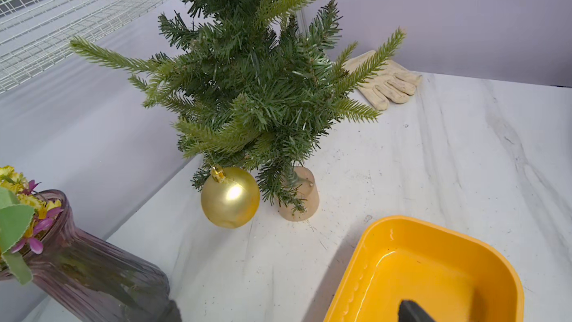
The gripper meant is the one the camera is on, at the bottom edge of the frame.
Prompt: What left/right and up/down correction puts the tree dead ahead of the jaws?
Response: left: 6.3cm, up: 3.7cm

Prompt: Give the along-axis distance from the fingertip plane to the tree.
Response: 23.2cm

Prompt: Say whether the matte gold ornament near column 230, row 188 is less than 9.9cm from the pincer tips.
Response: no

Prompt: State the distance between the gripper fingertips and the tray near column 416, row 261.
Response: 33.3cm

